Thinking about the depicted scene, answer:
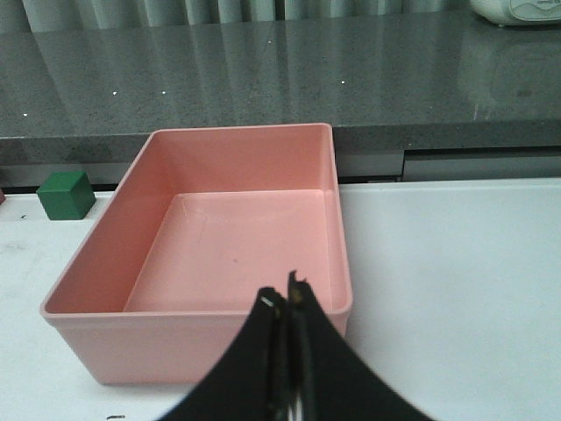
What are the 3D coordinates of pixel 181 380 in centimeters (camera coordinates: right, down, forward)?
(-8.4, 15.7, 38.1)

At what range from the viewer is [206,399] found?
0.067m

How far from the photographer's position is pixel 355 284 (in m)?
0.472

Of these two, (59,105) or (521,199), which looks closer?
(521,199)

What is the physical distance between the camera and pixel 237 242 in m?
0.535

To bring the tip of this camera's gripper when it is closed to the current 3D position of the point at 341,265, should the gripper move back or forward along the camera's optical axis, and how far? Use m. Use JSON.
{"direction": "forward", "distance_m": 0.251}

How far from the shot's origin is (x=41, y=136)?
613mm

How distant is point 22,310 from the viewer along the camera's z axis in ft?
1.557

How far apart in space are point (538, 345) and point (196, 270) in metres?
0.350

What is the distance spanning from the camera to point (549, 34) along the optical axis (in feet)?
2.831

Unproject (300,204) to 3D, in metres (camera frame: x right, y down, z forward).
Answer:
(0.031, 0.006, 0.592)

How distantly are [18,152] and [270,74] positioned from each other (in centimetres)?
41.7

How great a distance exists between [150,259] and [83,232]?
124mm

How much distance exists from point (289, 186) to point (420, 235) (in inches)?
7.50

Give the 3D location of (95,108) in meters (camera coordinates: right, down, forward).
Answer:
(-0.289, -0.146, 0.688)

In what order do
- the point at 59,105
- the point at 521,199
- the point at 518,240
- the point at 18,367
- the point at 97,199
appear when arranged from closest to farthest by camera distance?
the point at 18,367 < the point at 518,240 < the point at 521,199 < the point at 97,199 < the point at 59,105

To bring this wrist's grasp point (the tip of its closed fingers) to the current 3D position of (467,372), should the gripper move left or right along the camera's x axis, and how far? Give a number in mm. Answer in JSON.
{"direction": "right", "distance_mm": 163}

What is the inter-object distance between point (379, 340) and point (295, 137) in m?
0.279

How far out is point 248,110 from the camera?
0.650m

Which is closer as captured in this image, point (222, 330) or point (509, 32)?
point (222, 330)

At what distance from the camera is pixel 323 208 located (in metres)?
0.582

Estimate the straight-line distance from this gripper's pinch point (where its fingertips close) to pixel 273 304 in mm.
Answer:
19

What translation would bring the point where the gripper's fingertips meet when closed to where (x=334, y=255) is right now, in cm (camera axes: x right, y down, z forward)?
(5.5, 2.4, 32.1)

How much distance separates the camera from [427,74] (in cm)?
72.2

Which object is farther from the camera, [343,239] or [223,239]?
[223,239]

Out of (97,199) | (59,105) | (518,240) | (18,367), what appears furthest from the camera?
(59,105)

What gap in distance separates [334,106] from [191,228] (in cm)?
27.4
